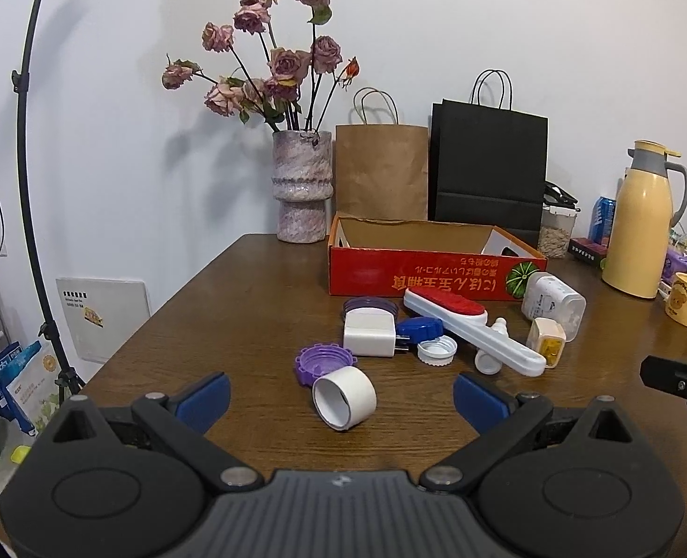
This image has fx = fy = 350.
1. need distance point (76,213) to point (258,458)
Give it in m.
1.047
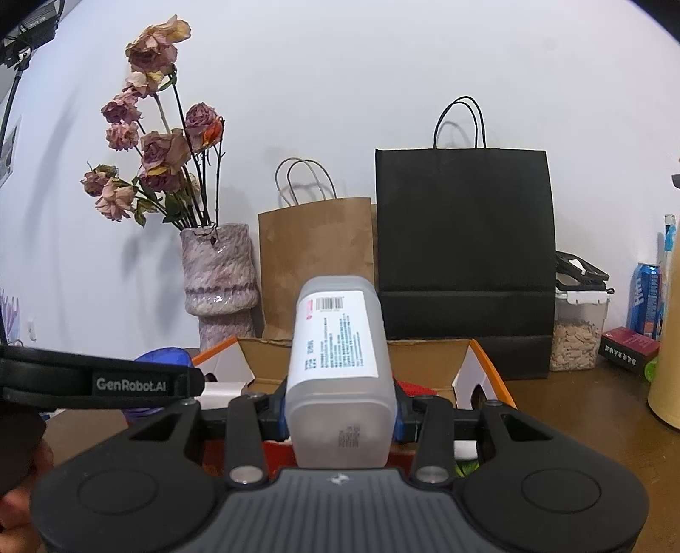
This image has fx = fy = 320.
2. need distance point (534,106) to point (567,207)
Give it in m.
0.192
